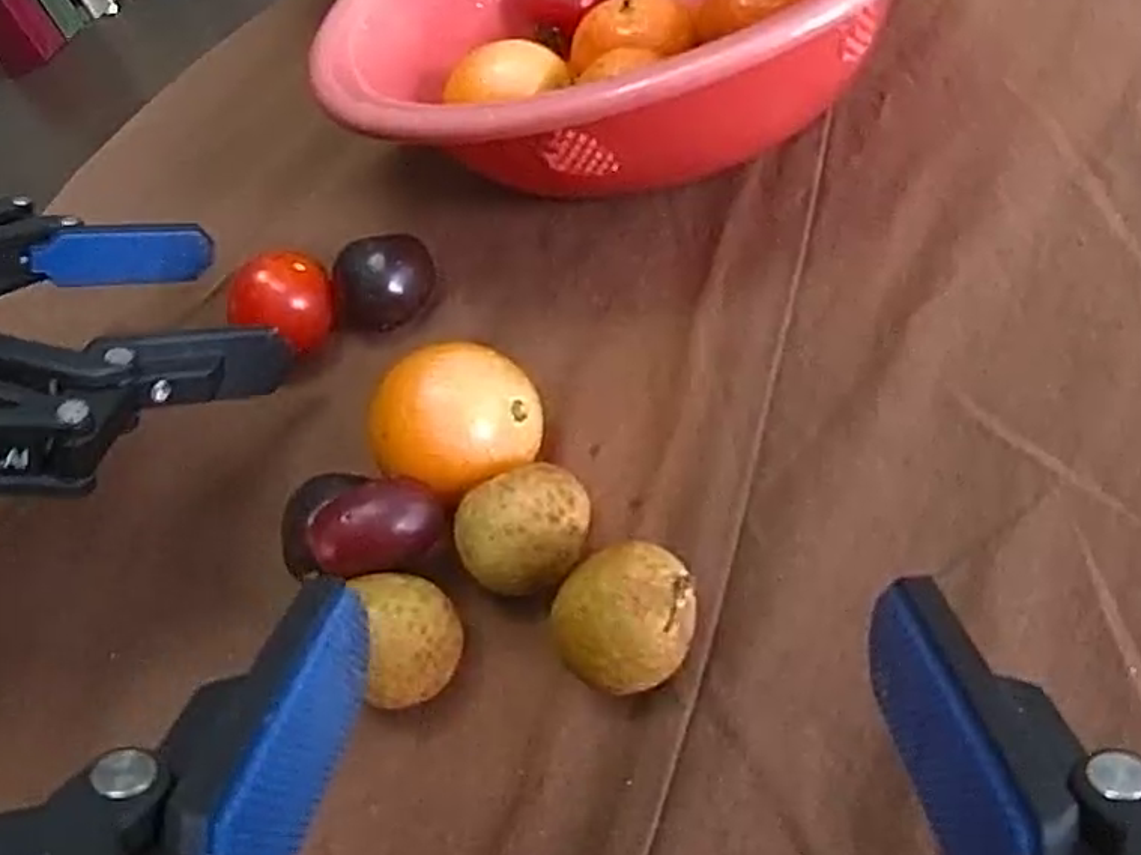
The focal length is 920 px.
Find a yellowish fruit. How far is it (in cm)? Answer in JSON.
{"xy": [624, 612], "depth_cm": 15.1}
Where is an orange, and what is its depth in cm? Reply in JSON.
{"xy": [456, 415], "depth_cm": 18.3}
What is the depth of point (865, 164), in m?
0.236
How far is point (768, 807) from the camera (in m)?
0.141
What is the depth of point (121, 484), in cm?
25.0
